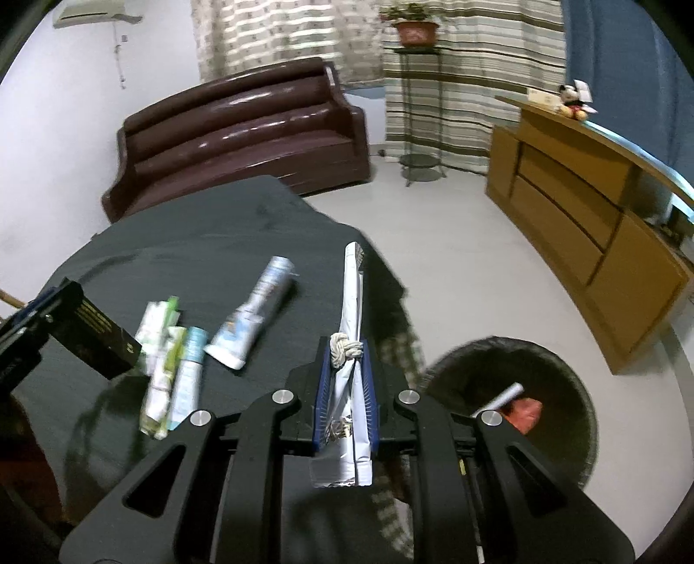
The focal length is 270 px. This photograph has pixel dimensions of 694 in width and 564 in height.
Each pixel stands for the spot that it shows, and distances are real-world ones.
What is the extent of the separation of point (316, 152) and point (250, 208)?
1.24 m

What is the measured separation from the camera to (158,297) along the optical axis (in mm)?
239

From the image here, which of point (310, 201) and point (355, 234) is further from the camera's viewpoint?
point (310, 201)

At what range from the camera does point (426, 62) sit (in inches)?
48.13

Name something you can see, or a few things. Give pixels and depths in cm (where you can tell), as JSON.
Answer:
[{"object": "long silvery-white wrapper", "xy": [352, 286], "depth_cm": 13.2}, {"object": "metal stand", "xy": [420, 51]}, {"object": "wooden cabinet", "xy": [577, 213]}, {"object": "dark round bin", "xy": [564, 369], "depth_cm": 22.5}, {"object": "squeezed white tube", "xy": [256, 308], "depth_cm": 18.8}, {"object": "box", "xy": [95, 339]}]

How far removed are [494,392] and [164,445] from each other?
1.174 feet

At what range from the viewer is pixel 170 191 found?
1.30m

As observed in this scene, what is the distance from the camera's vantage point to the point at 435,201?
1.44 metres

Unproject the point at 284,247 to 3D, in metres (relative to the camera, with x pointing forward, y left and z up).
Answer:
(0.271, 0.066, 0.035)

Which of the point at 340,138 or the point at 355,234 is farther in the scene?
the point at 340,138

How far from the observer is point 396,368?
9.4 centimetres

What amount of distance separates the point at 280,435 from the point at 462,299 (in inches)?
37.98

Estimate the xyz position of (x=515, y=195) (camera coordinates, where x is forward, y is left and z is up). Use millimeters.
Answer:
(1113, -847, 438)

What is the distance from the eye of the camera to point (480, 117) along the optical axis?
4.458ft

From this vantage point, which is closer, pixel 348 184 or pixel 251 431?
pixel 251 431

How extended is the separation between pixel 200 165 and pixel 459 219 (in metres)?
1.70

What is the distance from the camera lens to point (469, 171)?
67.18 inches

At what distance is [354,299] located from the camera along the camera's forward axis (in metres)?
0.13
